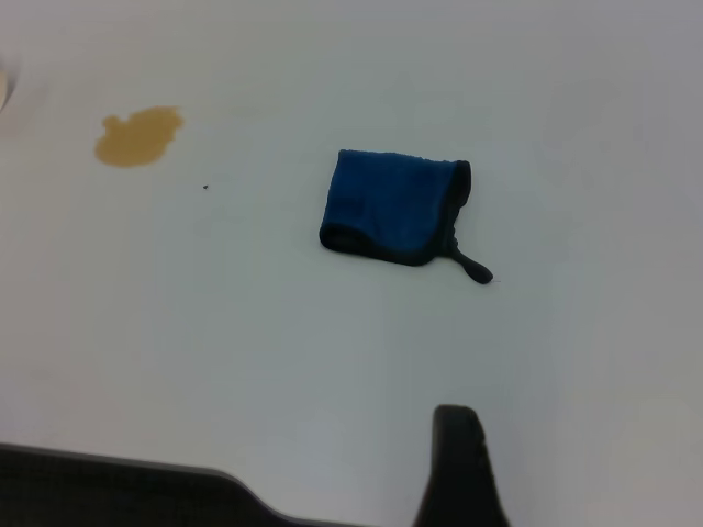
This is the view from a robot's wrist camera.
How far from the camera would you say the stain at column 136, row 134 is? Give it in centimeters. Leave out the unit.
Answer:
61.7
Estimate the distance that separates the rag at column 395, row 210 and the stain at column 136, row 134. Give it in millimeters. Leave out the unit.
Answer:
253
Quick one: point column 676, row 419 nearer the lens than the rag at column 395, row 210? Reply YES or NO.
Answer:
YES.
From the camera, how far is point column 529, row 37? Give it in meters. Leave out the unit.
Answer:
0.689
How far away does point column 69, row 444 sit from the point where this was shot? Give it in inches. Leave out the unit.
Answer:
18.4
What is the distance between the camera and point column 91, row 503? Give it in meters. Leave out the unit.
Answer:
0.440
